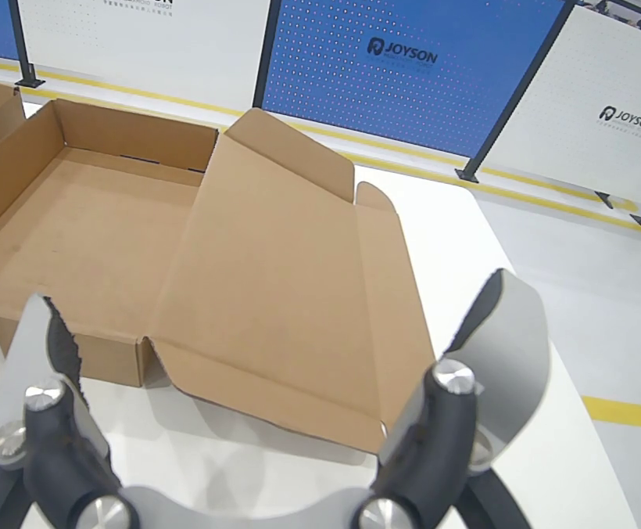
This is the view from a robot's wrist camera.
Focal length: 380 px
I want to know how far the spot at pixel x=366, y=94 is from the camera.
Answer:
234.2 cm from the camera.
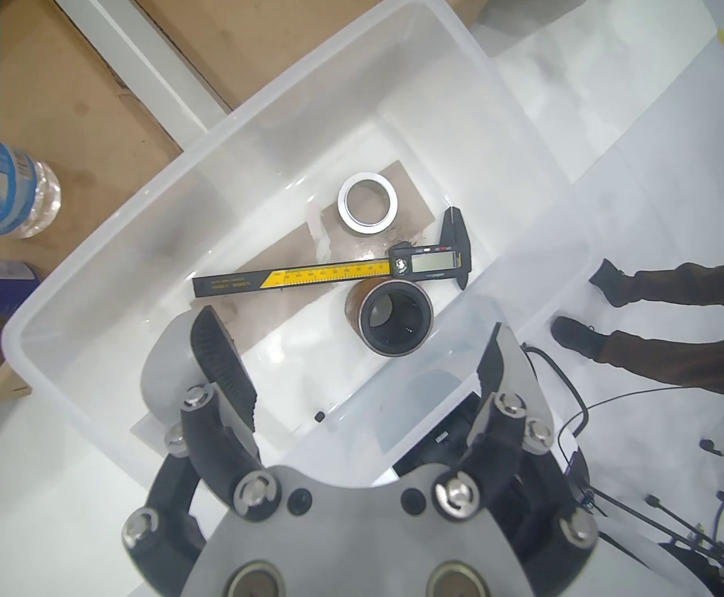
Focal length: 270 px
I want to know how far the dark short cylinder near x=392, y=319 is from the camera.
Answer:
22.4 cm from the camera.
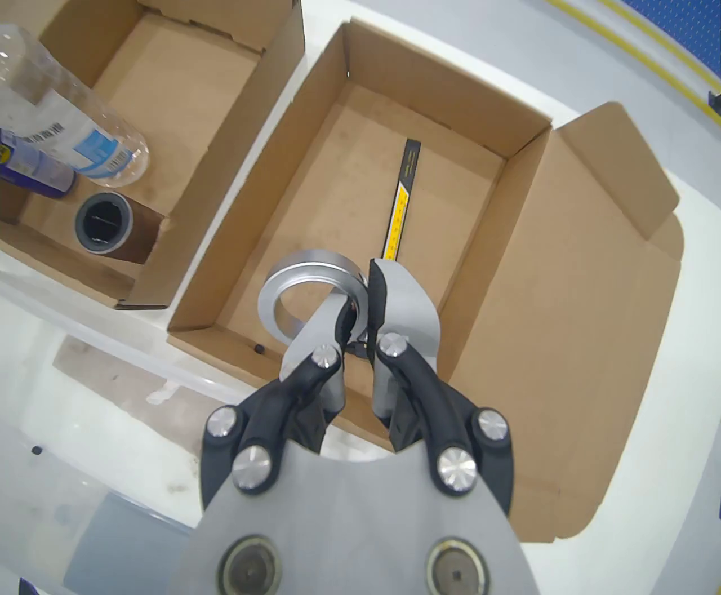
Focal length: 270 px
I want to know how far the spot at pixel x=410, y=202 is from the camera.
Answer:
28.5 cm from the camera.
